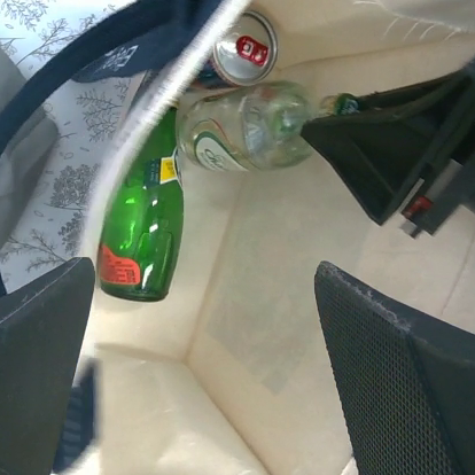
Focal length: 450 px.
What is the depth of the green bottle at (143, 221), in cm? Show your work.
Actual size ≈ 15.9 cm
Edges: (128, 300), (165, 114)
Size in pixels = √((165 - 128)² + (300 - 114)²) = 190 px
Depth = focal length × actual size / size in pixels = 450 × 15.9 / 190 = 37.7 cm
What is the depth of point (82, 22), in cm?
38.4
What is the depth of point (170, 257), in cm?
38.9
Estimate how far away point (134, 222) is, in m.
0.372
